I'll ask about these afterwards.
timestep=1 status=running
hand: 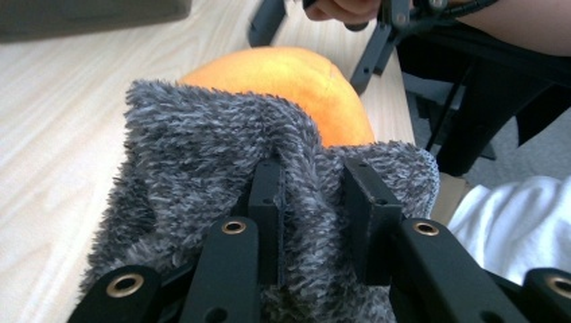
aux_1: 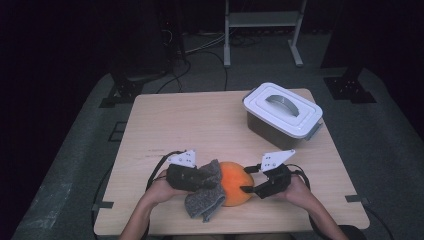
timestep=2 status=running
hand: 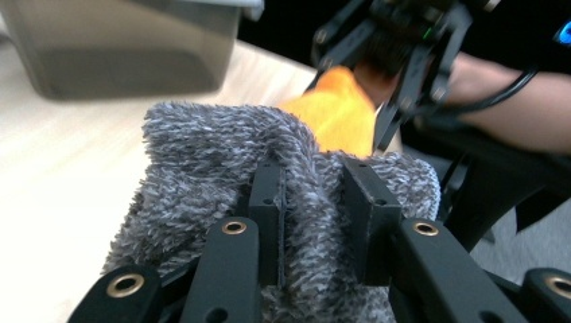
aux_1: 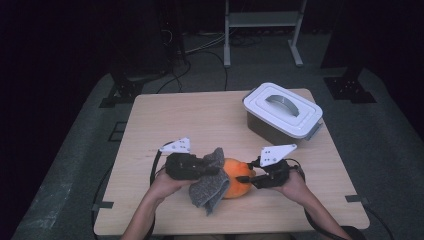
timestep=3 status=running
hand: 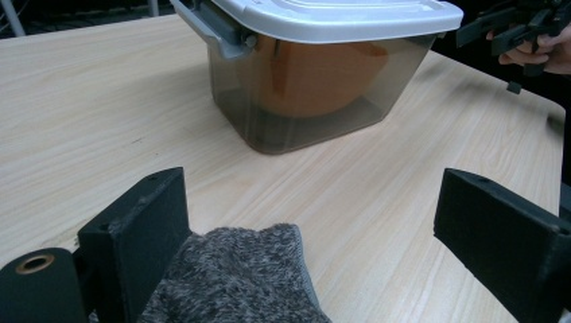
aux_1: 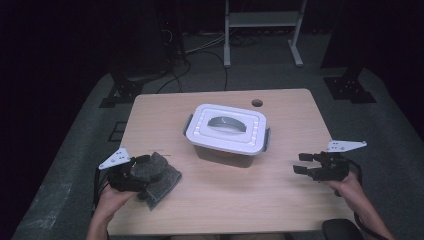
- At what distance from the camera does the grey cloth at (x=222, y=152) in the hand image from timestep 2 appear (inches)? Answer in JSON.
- {"value_in": 3.6}
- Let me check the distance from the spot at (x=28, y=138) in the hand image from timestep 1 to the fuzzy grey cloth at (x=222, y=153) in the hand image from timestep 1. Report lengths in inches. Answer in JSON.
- {"value_in": 7.6}
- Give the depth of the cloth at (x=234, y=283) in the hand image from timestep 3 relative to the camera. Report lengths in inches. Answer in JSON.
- {"value_in": 5.9}
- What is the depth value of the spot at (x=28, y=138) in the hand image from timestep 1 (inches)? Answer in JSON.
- {"value_in": 7.8}
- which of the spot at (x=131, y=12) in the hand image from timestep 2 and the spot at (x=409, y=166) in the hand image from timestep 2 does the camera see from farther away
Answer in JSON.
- {"value": "spot at (x=131, y=12) in the hand image from timestep 2"}
